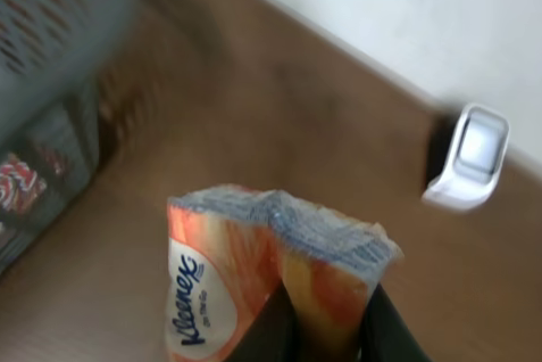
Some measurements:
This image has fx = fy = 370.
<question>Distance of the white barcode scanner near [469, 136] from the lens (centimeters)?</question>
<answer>Maybe 51.4 cm.</answer>
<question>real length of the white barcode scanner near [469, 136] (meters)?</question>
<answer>0.156 m or so.</answer>
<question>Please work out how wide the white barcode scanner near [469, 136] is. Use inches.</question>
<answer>4.3 in or so.</answer>
